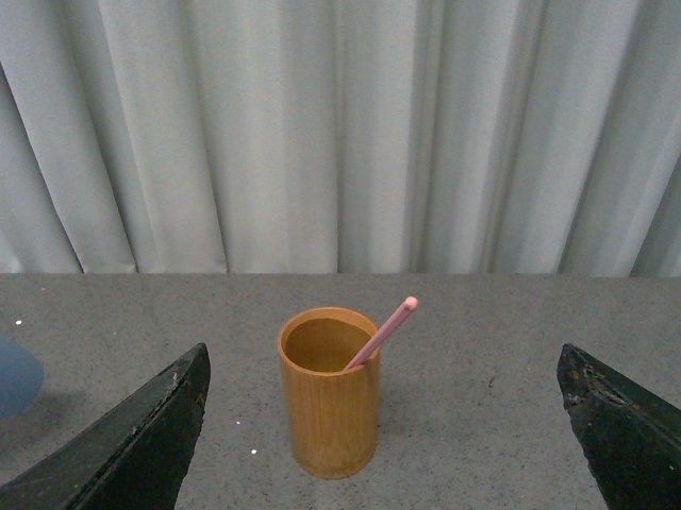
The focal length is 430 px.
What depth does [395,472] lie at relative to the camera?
1.237 ft

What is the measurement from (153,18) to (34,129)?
21.1cm

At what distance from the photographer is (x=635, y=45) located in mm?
534

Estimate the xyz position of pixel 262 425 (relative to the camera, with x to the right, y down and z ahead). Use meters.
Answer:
(-0.078, 0.165, 0.419)

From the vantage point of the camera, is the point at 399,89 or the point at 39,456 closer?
the point at 39,456

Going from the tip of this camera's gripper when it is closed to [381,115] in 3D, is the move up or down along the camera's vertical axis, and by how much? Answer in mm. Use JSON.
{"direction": "up", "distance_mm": 213}

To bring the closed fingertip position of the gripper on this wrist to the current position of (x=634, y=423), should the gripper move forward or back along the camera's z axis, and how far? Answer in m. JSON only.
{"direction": "back", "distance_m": 0.024}

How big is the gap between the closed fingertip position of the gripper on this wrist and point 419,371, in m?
0.40

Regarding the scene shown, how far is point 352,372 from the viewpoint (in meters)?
0.31

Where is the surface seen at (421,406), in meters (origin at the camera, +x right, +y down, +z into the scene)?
(0.084, 0.153, 0.440)

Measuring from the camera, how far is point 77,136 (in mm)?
542

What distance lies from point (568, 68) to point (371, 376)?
483 millimetres

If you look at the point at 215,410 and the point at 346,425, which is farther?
the point at 215,410

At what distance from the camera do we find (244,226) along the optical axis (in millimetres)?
645

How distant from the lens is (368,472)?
0.38 metres

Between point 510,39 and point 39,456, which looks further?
point 510,39

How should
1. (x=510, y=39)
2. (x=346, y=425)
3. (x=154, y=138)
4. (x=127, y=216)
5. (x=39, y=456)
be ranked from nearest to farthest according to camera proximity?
(x=346, y=425), (x=39, y=456), (x=510, y=39), (x=154, y=138), (x=127, y=216)

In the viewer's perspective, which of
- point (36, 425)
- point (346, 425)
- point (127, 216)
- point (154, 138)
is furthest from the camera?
point (127, 216)

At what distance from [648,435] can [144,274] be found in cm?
68.0

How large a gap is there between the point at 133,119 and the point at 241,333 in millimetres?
299

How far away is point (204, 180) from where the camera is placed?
23.11 inches

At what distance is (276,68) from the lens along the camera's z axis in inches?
19.84

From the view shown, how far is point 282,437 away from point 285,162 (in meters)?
0.34

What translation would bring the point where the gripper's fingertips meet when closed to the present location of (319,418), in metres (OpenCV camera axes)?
(-0.025, 0.102, 0.232)

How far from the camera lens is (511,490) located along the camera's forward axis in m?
0.36

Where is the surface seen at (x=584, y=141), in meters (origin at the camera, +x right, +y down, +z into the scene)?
(0.328, -0.159, 0.565)

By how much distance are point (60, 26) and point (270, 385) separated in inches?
19.28
